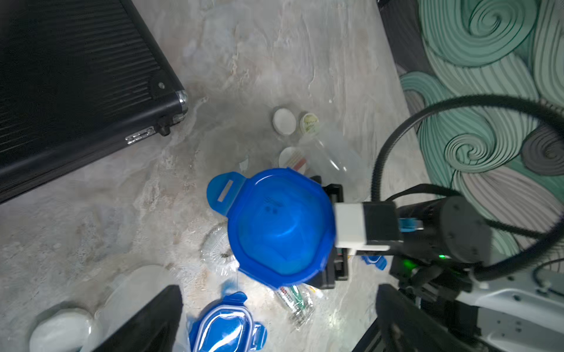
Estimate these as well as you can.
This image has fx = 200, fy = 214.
The gap between the jaw tips and the blue lid at pixel (277,207) is about 7.1 cm.
